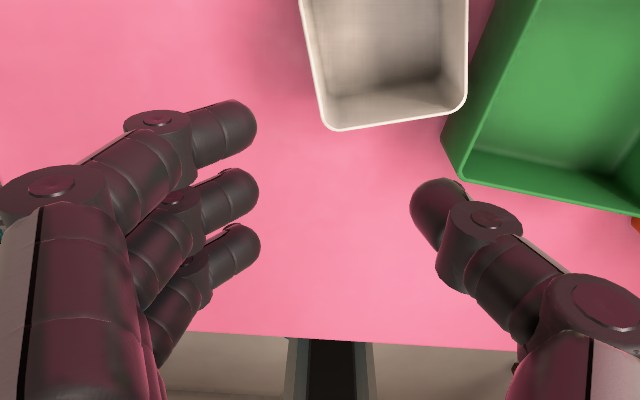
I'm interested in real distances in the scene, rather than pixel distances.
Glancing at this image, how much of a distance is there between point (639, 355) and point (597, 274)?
0.318 meters

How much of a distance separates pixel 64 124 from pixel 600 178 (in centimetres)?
37.1

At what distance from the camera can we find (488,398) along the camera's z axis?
68.96 inches

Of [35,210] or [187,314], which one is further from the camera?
[187,314]

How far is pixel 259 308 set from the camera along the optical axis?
0.376 meters

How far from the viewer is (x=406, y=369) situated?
1.653m

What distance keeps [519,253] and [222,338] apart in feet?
5.323

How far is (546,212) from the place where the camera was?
30.8cm

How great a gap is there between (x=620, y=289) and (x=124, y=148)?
112mm

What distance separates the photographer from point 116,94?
0.266 meters

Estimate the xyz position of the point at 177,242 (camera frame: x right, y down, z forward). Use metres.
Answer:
(-0.037, 0.011, 0.105)

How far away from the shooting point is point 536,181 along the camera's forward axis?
25.4 centimetres

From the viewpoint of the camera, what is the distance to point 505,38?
0.677ft

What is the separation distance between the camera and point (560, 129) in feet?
0.880

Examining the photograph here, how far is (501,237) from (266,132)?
0.201 metres

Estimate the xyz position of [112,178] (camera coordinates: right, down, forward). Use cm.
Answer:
(-4.1, -0.4, 8.0)

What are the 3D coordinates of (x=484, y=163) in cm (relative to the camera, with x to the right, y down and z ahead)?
(10.5, -2.3, 26.0)

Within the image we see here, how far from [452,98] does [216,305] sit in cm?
27.4

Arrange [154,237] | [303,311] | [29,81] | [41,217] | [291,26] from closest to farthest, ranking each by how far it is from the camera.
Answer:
[41,217] → [154,237] → [291,26] → [29,81] → [303,311]

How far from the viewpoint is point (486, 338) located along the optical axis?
0.391m

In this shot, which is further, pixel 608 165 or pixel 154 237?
pixel 608 165

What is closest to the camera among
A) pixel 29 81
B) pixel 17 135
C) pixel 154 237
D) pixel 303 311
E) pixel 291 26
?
pixel 154 237

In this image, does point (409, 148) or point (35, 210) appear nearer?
point (35, 210)
